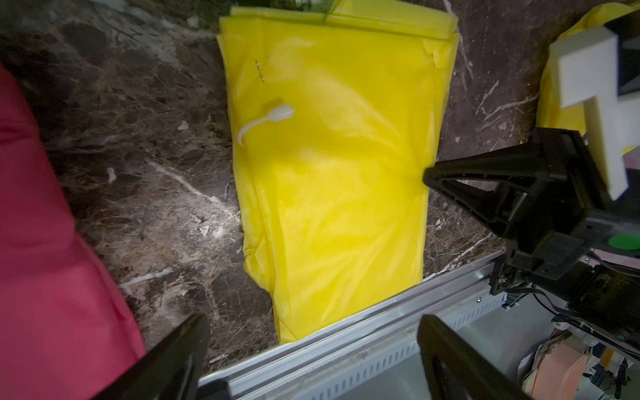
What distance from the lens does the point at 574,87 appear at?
126mm

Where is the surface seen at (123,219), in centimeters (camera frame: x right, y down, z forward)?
(-11.8, 1.2, 13.9)

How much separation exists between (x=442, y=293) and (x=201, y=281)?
1.051 feet

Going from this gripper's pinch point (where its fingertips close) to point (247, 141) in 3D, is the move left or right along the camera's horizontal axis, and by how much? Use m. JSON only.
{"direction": "left", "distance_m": 0.042}

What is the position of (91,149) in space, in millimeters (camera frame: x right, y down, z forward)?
(-122, -25, 123)

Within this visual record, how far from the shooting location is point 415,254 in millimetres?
247

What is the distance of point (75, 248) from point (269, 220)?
0.335 feet

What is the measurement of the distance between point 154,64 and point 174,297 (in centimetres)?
14.7

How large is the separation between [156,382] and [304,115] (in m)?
0.14

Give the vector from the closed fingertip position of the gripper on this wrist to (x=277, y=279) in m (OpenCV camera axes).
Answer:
(-0.030, 0.011, 0.086)

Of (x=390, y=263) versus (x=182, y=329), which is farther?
(x=390, y=263)

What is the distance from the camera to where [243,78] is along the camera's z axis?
129mm

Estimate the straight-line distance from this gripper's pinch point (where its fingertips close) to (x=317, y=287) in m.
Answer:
0.11

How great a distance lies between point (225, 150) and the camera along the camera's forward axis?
0.490 feet

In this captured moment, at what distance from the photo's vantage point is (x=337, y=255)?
199 millimetres

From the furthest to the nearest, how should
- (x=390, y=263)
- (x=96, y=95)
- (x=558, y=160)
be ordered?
(x=390, y=263) → (x=558, y=160) → (x=96, y=95)

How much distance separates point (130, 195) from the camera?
137 mm

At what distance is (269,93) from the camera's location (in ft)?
0.45

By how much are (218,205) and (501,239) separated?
1.342ft

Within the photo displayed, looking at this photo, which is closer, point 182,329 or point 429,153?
point 182,329

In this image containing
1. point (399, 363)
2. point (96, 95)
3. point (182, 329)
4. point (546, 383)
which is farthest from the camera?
point (546, 383)

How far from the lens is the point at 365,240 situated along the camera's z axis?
0.21 meters

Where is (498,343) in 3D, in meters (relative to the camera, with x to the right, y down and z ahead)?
(0.410, 0.300, 0.494)

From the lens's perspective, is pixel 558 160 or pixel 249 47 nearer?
pixel 249 47

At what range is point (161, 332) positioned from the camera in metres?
0.17

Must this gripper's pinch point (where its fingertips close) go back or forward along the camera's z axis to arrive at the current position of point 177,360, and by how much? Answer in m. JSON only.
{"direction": "back", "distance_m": 0.023}

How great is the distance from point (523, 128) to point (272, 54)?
0.32 metres
